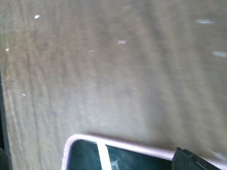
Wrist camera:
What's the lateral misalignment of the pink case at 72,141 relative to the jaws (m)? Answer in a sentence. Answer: The horizontal offset in the image from the tool tip to the pink case at 72,141 is 0.017m to the left.
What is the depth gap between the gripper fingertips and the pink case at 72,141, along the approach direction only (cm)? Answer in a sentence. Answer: To be level with the pink case at 72,141, the gripper must still advance 7.5cm.
